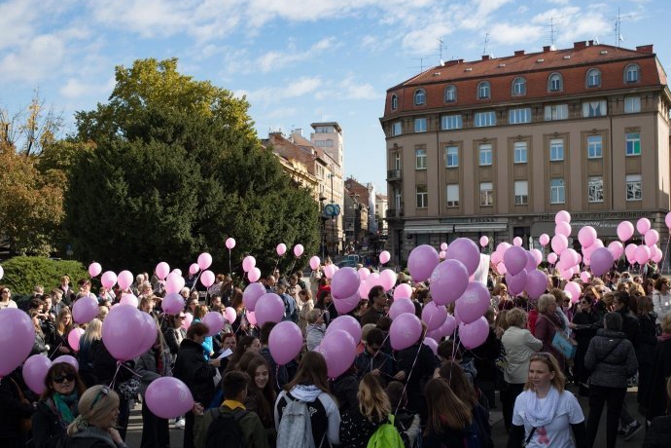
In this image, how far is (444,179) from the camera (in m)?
50.2

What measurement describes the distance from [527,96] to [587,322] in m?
40.2

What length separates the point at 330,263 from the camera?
1686 cm

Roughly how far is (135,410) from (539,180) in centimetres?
4164

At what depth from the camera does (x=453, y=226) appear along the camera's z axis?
49232 mm

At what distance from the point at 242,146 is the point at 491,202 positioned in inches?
1031

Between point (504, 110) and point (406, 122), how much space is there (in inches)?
292

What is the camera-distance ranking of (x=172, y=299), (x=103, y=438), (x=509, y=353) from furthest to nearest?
(x=172, y=299), (x=509, y=353), (x=103, y=438)

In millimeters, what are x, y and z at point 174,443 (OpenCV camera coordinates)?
(-1967, 2680, 8051)

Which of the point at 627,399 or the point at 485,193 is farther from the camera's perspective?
the point at 485,193

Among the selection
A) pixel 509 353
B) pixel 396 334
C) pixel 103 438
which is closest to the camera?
pixel 103 438

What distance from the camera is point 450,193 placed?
4988cm

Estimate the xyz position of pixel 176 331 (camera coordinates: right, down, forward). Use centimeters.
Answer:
(-213, 144, 885)

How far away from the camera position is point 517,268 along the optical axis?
9.62 meters

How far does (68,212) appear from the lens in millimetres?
25764

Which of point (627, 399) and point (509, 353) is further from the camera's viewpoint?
point (627, 399)

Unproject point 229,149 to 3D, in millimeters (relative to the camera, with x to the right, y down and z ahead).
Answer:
(-4287, -3021, 27007)

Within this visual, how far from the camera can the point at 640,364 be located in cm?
818

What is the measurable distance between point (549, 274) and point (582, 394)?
20.3ft

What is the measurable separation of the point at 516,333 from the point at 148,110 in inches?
891

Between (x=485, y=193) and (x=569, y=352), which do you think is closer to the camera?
(x=569, y=352)

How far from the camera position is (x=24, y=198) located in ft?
108

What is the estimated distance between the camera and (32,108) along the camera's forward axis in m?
40.2
